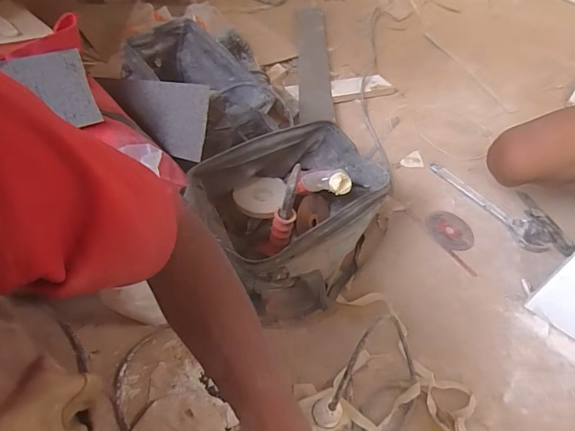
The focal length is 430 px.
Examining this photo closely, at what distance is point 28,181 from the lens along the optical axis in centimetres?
20.7

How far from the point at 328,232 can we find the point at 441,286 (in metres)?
0.267

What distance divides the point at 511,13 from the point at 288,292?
5.190 feet

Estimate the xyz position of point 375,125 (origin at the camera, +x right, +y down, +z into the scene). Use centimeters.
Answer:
(21.7, -22.1, 104.9)

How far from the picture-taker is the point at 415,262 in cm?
77.7

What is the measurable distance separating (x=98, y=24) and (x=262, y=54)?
0.489 m

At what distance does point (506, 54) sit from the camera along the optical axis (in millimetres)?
1385

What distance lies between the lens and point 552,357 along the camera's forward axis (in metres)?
0.693

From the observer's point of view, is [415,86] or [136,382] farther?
[415,86]

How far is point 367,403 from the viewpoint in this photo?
1.986 ft

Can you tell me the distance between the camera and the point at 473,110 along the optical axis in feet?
3.771

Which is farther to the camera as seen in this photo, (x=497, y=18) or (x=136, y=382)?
(x=497, y=18)

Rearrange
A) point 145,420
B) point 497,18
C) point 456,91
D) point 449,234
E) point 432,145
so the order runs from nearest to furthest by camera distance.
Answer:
1. point 145,420
2. point 449,234
3. point 432,145
4. point 456,91
5. point 497,18

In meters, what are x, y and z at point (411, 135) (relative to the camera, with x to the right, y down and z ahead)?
(0.304, -0.196, 1.042)

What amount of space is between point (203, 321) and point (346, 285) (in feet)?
1.312

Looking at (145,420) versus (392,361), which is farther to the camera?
(392,361)

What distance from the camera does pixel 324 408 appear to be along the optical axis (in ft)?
1.777

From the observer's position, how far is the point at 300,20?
142.8 centimetres

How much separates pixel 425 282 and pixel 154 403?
480 millimetres

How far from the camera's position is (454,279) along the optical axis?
76.9 centimetres

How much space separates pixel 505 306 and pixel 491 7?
1.420 meters

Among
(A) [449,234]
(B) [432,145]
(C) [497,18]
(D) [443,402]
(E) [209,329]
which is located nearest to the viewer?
(E) [209,329]

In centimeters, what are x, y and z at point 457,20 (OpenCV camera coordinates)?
(63.5, -72.8, 159.2)
